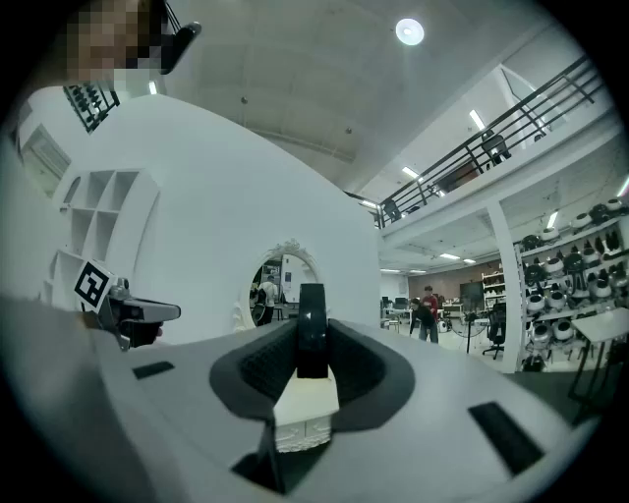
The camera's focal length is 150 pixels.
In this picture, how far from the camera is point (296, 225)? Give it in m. Roughly 1.049 m.
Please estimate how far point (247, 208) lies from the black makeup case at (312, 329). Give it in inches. I get 40.2 in.
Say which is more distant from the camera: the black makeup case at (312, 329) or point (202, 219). Point (202, 219) is deeper.
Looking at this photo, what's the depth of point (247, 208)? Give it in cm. The depth is 94.6 cm.
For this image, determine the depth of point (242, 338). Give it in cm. Roughly 7.0 cm.
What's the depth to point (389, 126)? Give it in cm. It's about 293.8 cm away.
